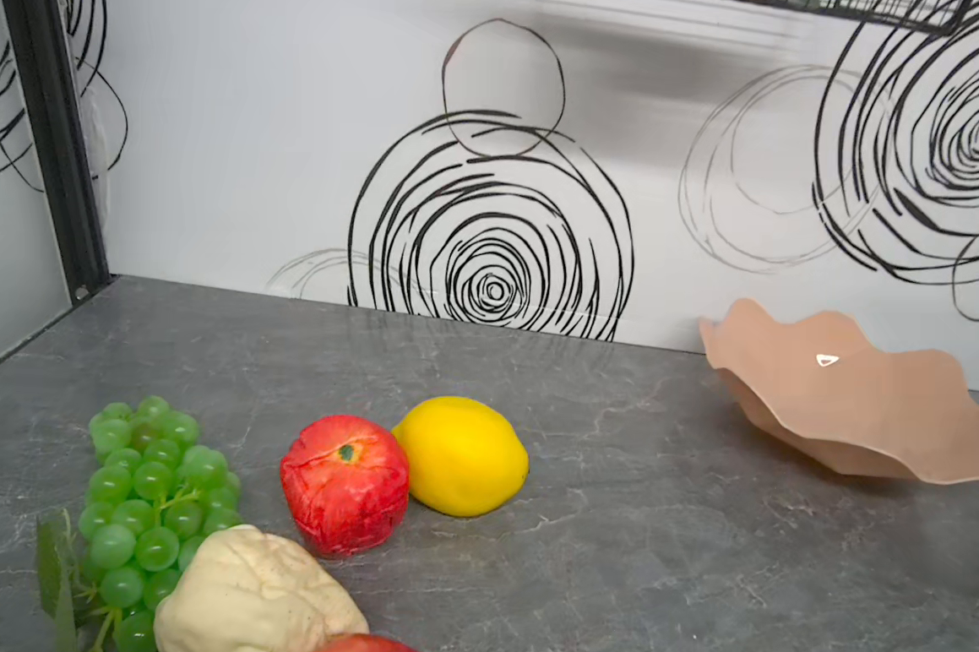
Operator: Looking at the gripper camera image, is the red apple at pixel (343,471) wider than 5 cm? Write 1 for yes and 0 for no.
Robot: 1
Operator: Given the red apple, is the fruit bowl at pixel (883,415) left or right of it in the image?
Robot: Right
Operator: i need to know: does the fruit bowl at pixel (883,415) go farther from the camera or closer to the camera when it's moved to the yellow lemon?
Robot: Closer
Operator: What depth direction, closer to the camera or farther from it, takes the fruit bowl at pixel (883,415) to the red apple?
Robot: Closer
Operator: To reach the yellow lemon, does the fruit bowl at pixel (883,415) need to go left or right, judging by the image?
Robot: Left
